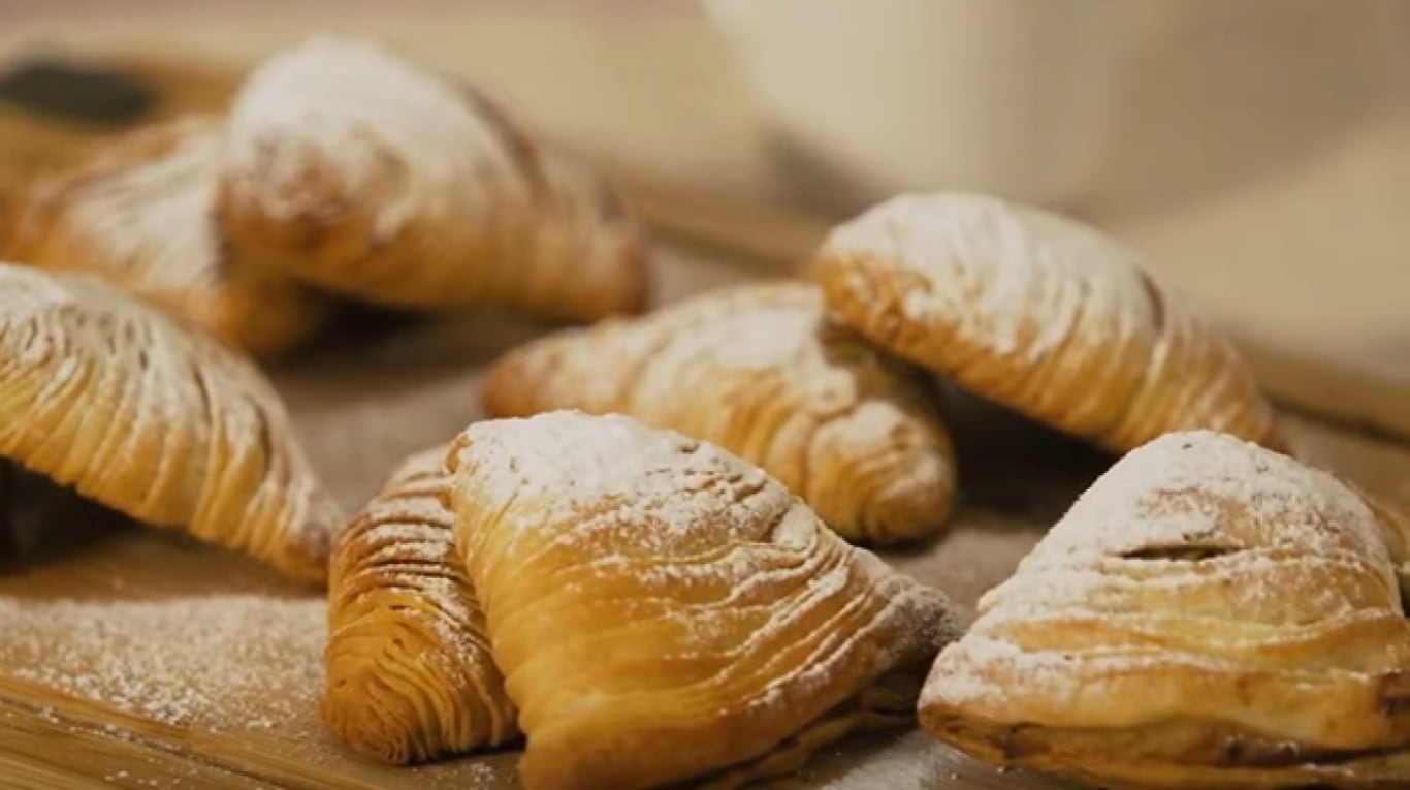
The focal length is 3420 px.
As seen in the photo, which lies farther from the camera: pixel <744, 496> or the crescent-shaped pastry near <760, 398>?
The crescent-shaped pastry near <760, 398>.

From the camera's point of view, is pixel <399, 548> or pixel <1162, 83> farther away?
Pixel <1162, 83>.

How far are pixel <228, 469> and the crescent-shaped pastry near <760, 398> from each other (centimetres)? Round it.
About 12cm.

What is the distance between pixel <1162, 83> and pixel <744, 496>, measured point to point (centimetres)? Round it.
About 33cm.

